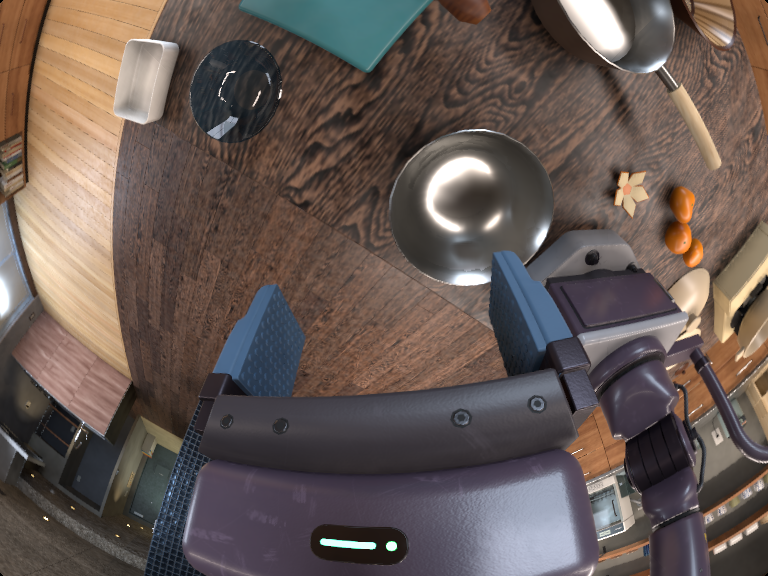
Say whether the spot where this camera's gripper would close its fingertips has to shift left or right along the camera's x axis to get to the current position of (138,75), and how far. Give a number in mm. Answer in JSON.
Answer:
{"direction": "left", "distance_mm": 354}

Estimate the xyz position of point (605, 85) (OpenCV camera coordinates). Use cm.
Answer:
(28.3, -25.9, 22.4)

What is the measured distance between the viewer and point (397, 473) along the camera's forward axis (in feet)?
0.172

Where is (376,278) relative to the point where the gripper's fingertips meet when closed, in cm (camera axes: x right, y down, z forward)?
(-3.7, -5.1, 122.8)

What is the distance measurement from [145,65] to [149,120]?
0.097 m

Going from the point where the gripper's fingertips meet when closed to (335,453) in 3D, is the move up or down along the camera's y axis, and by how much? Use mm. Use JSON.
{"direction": "down", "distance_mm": 31}

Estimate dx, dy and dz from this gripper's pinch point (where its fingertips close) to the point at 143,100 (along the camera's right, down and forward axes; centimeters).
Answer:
(-34.9, -27.7, 11.7)

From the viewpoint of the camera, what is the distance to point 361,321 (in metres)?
1.544

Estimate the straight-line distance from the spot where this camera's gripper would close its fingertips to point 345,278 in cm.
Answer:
125.1

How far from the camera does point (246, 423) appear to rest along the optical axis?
0.210ft

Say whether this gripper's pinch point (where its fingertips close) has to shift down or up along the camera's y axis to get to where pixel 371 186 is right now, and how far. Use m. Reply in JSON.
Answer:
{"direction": "up", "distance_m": 0.133}

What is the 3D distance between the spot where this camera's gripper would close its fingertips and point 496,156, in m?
0.261

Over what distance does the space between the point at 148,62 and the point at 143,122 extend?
0.315 feet

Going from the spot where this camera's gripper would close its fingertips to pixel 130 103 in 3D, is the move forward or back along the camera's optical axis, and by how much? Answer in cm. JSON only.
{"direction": "forward", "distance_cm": 11.4}

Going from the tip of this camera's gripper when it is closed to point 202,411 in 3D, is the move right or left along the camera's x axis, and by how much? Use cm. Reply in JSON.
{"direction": "left", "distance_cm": 6.2}

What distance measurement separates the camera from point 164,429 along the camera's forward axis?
359.6 centimetres

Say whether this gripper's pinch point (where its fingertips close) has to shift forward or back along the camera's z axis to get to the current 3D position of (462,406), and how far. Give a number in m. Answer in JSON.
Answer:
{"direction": "back", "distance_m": 0.072}

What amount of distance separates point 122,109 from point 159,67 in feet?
0.369

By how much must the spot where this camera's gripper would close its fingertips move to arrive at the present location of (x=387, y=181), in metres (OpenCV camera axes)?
(0.003, -0.138, 0.210)

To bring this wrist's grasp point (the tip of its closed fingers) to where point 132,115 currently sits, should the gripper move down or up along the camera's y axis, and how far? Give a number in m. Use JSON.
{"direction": "up", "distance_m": 0.252}
